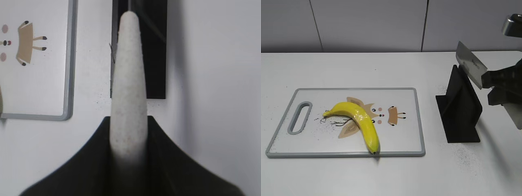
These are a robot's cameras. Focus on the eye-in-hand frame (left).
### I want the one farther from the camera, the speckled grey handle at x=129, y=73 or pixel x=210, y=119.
Pixel x=210, y=119 is further.

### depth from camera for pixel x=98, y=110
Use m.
Pixel x=98, y=110 sits about 0.294 m away.

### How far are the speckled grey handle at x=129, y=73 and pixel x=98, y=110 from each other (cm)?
Just about 19.8 cm.

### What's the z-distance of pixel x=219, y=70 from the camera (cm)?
About 27.2 cm.

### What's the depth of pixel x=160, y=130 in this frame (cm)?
The depth is 9.8 cm.

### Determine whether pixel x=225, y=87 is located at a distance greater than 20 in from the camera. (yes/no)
No

